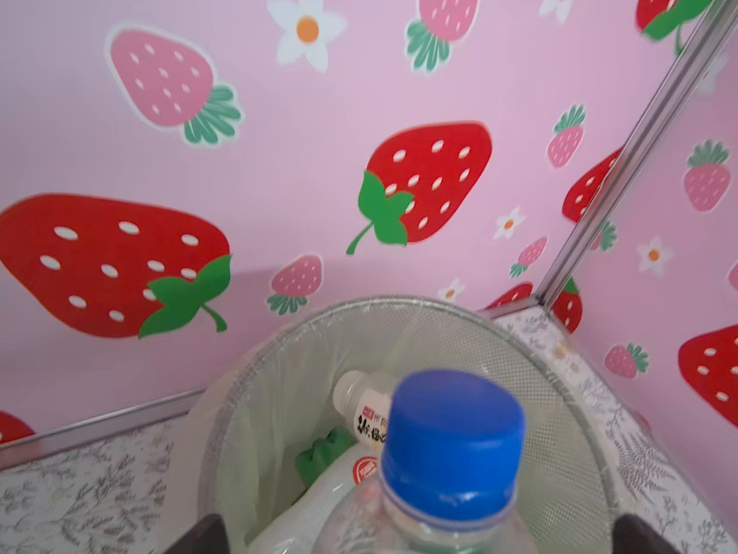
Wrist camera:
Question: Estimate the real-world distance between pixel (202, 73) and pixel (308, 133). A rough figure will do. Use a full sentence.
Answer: The Euclidean distance from pixel (202, 73) to pixel (308, 133) measures 10 cm.

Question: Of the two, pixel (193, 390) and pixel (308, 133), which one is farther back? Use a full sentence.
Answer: Comparing pixel (308, 133) and pixel (193, 390), the more distant object is pixel (193, 390).

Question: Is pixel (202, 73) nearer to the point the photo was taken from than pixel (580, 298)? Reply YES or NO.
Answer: YES

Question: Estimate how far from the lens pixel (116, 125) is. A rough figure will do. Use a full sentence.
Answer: The distance between the lens and pixel (116, 125) is 35 cm.

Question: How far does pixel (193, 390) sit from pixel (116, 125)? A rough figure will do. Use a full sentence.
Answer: The real-world distance between pixel (116, 125) and pixel (193, 390) is approximately 34 cm.

